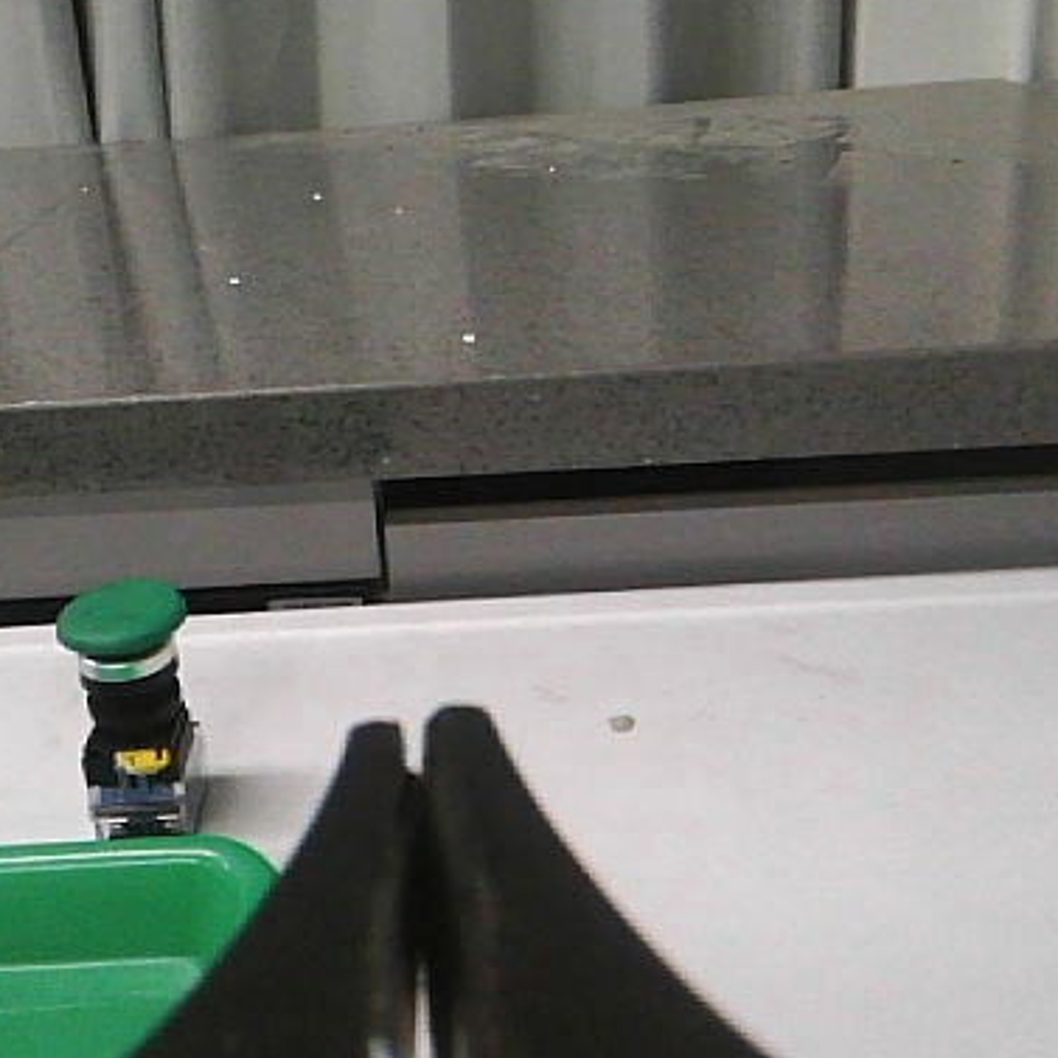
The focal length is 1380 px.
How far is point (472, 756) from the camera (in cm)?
10.3
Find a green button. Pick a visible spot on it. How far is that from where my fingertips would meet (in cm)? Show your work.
Where the fingertips would meet: pixel (441, 821), depth ≈ 11.7 cm
Green button: pixel (130, 615), depth ≈ 41.3 cm
Ahead = object depth − fingertip depth = 41.3 − 11.7 = 29.6 cm
Right of the fingertips ≈ -8.5 cm
Down from the fingertips ≈ 2.0 cm
Distance = √(ahead² + right² + down²) = √(29.6² + (-8.5)² + 2.0²) = 30.9 cm
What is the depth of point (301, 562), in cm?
56.3
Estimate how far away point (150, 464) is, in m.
0.533
